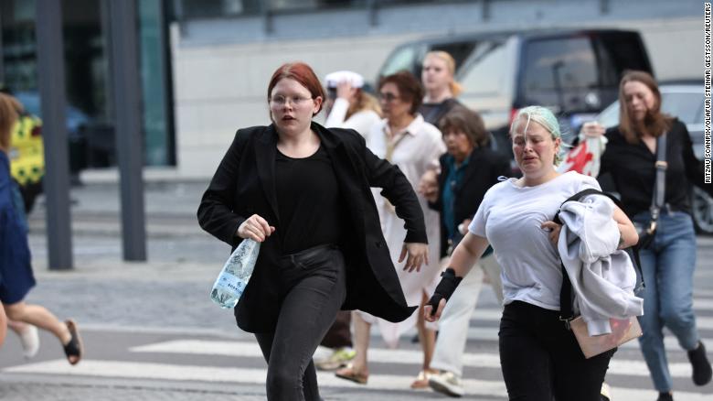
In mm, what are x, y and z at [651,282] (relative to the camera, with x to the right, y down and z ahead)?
(1496, 415, 13930)

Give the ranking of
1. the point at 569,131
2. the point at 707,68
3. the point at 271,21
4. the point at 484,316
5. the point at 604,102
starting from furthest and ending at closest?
the point at 271,21
the point at 604,102
the point at 484,316
the point at 707,68
the point at 569,131

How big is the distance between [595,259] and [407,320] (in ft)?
21.9

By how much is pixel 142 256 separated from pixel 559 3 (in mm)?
18747

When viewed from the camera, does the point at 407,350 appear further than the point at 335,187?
Yes

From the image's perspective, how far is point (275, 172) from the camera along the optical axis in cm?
1040

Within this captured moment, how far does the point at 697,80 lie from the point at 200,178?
20721mm

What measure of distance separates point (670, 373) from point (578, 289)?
6568mm

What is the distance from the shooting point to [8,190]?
15.6 meters

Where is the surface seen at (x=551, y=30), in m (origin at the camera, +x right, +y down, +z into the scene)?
(2.21, -1.92, 31.03)

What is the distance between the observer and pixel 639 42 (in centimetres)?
3269

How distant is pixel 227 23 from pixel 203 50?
0.70m

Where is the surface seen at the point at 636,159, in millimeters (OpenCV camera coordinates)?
(1414, -205, 13852)

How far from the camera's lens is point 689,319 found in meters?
13.8

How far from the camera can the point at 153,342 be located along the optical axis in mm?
18859

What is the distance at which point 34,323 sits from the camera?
16078 mm

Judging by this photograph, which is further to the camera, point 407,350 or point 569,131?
point 407,350

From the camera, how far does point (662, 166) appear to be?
1373 centimetres

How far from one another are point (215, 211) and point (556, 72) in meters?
20.3

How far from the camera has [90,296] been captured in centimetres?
2325

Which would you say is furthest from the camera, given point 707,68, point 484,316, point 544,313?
point 484,316

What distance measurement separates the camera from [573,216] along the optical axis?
955cm

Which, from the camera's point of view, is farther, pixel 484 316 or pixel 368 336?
pixel 484 316
